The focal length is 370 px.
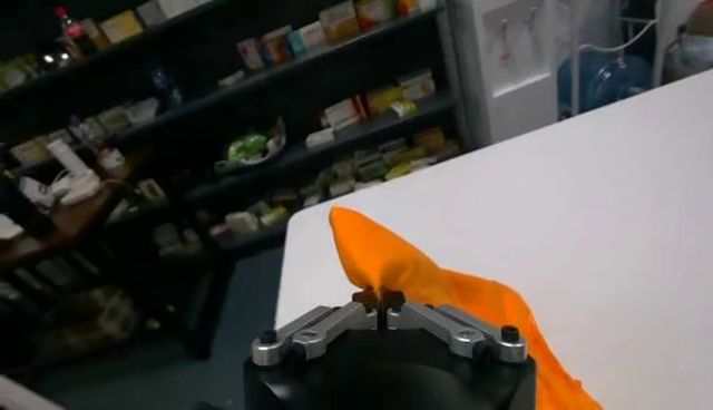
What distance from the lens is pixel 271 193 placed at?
6.607 feet

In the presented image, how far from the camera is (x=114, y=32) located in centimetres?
141.9

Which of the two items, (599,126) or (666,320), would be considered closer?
(666,320)

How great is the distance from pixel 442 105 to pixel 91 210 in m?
1.366

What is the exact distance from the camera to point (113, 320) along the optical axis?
173.6 cm

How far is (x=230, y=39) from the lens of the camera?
162.5 cm

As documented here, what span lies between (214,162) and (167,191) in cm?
26.9

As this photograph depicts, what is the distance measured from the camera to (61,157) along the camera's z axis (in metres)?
1.359

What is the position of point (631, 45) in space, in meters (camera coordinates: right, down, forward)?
(1.196, -0.719, 1.596)

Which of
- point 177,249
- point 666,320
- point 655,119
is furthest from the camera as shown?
point 177,249

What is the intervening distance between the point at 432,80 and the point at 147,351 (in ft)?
6.006

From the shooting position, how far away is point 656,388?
305 millimetres

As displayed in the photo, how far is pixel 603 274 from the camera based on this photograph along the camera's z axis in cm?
39.7

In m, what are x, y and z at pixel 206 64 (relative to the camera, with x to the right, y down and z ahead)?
(-0.706, -0.664, 1.675)

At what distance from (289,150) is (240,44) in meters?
0.507

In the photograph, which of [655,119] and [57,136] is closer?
[655,119]

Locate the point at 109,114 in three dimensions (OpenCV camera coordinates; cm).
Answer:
(-115.2, -43.3, 166.7)

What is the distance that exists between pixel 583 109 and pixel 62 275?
3063 mm

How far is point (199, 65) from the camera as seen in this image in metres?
1.672

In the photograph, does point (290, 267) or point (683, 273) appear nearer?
point (683, 273)

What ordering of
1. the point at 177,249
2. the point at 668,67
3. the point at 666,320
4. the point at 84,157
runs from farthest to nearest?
the point at 177,249 → the point at 668,67 → the point at 84,157 → the point at 666,320

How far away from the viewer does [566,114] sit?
5.517ft

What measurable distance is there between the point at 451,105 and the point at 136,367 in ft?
5.987
